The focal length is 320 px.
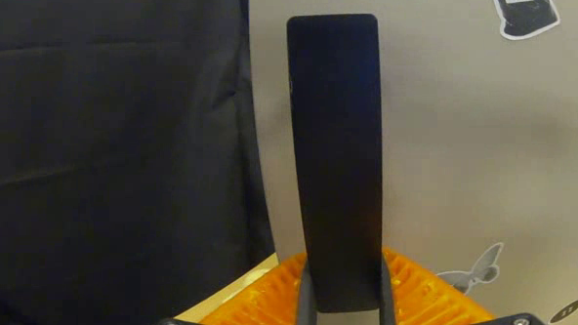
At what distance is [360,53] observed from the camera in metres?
0.109

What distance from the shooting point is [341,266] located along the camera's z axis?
0.459 ft

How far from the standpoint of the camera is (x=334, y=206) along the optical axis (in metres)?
0.131

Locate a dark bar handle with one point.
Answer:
(334, 152)

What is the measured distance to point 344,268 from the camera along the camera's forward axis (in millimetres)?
140

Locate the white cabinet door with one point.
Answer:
[480,75]

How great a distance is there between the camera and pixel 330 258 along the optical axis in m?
0.139

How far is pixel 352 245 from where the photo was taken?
13.6 cm

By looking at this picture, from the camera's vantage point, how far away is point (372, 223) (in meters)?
0.131
